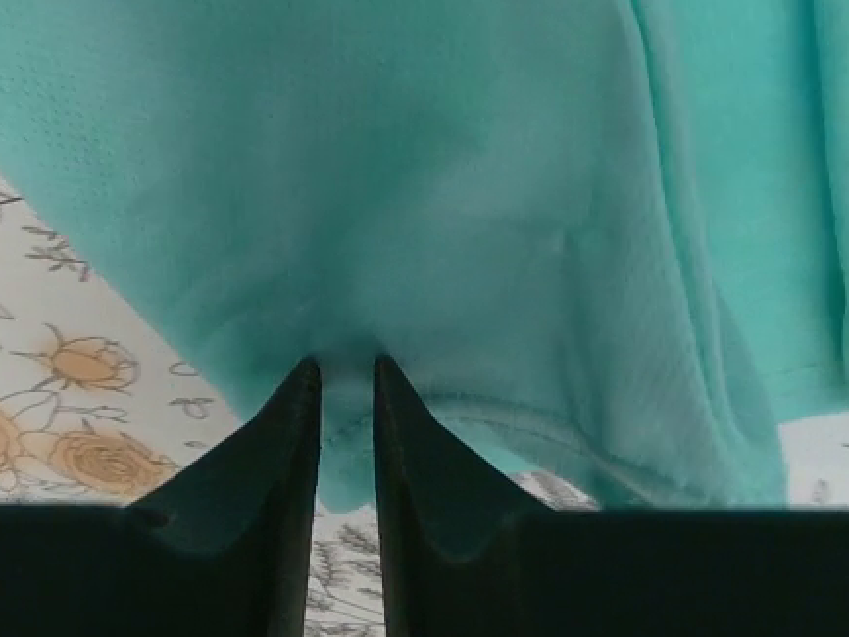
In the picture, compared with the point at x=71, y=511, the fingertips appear higher.
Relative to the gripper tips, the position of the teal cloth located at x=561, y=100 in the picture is higher.
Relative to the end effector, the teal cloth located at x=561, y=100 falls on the right.
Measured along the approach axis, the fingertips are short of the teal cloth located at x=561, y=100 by 0.008 metres.
